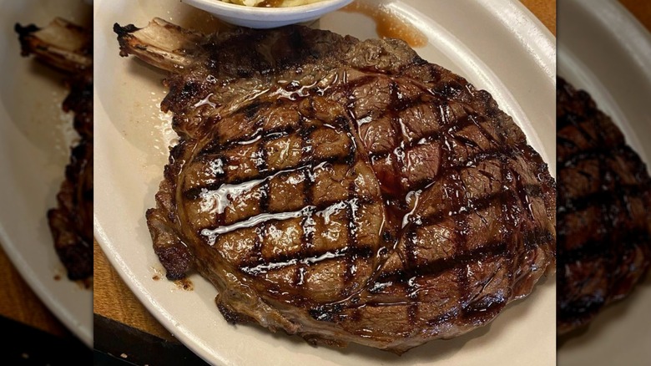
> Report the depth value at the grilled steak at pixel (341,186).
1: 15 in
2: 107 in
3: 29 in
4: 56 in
1
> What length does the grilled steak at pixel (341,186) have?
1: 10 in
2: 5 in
1
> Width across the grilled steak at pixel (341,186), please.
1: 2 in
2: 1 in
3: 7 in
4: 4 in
3
